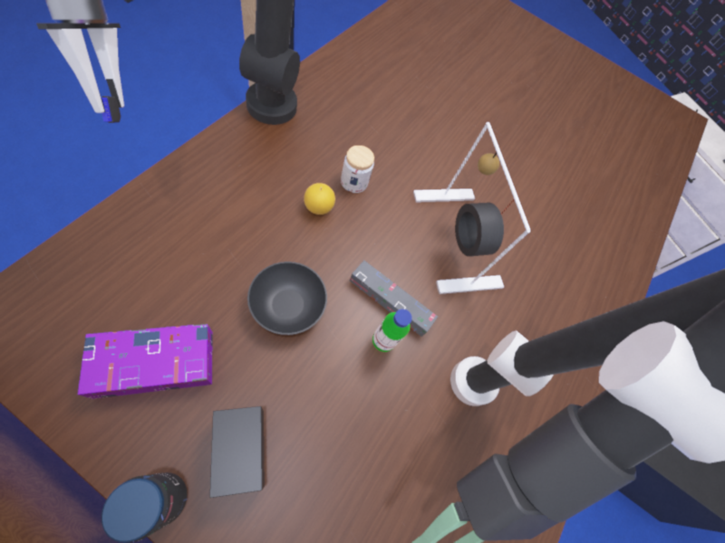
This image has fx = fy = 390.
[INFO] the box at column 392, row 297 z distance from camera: 32.2 inches
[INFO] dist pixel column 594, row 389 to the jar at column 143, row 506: 33.9 inches
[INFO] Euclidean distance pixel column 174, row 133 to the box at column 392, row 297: 72.3 inches
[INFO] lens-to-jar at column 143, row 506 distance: 20.0 inches
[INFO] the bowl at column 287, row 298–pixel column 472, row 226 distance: 16.6 inches
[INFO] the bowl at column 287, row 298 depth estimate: 32.0 inches
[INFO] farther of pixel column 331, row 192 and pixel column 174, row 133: pixel column 174, row 133
